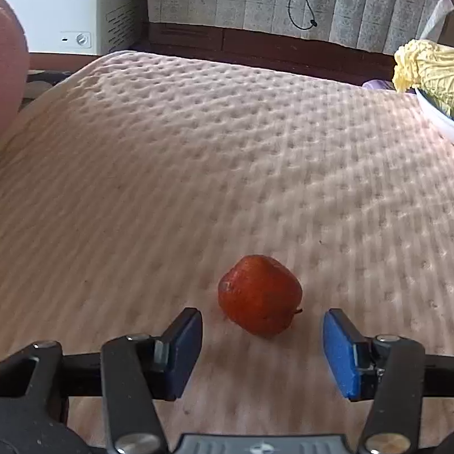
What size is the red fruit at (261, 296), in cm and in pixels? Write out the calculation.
Real size ≈ 3.3 cm
Endpoints: (229, 270), (291, 320)
Apparent size = √((291 - 229)² + (320 - 270)²) = 80 px
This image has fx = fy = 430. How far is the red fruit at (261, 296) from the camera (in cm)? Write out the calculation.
Distance = focal length × real size / apparent size = 430 × 3.3 / 80 = 17.7 cm
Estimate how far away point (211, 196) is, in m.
0.248
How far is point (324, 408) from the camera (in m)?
0.153
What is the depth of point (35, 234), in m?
0.202
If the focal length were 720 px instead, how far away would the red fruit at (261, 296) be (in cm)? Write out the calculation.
Distance = focal length × real size / apparent size = 720 × 3.3 / 80 = 29.7 cm
